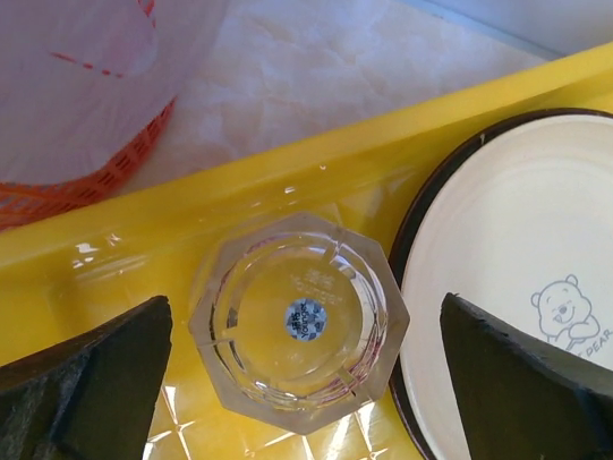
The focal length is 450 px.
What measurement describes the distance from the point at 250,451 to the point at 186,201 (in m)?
0.129

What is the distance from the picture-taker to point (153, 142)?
207mm

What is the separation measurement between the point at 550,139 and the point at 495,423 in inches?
6.25

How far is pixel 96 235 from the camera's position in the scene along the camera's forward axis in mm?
153

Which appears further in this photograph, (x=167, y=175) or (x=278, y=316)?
(x=167, y=175)

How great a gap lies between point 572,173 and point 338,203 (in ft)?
0.398

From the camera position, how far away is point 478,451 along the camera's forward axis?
11.4cm

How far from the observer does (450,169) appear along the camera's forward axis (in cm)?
20.0

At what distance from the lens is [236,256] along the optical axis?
0.132 m

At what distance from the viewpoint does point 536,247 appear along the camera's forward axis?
0.732ft

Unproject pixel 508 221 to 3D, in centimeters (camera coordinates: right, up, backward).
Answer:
(10.1, 0.4, -21.9)

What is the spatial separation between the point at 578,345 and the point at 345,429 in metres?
0.129

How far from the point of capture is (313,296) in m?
0.135

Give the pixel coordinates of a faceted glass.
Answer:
(297, 361)

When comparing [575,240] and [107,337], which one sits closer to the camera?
[107,337]

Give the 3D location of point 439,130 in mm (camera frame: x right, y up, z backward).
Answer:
(54, 40, -179)

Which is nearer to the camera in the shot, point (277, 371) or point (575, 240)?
point (277, 371)

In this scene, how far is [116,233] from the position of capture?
0.510ft
